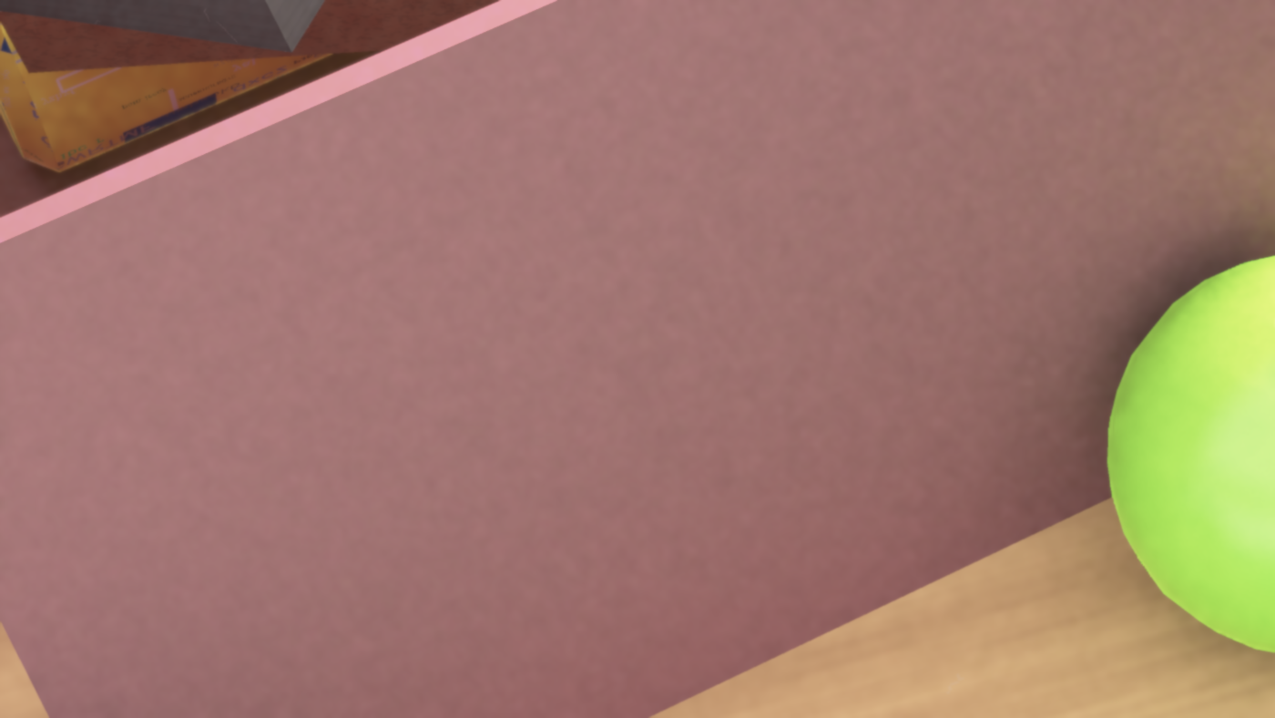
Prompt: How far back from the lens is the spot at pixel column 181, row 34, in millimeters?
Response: around 622 millimeters

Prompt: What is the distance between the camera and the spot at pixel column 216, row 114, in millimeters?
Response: around 793 millimeters

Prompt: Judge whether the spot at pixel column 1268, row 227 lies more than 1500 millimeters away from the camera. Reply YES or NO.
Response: NO

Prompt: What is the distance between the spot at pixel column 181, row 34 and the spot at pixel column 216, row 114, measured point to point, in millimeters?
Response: around 172 millimeters

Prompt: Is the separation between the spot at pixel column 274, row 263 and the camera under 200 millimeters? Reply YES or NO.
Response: NO

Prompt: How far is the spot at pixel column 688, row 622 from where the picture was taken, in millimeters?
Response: around 636 millimeters

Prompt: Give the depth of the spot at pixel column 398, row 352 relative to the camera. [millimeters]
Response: around 564 millimeters

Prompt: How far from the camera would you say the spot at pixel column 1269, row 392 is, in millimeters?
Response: around 586 millimeters

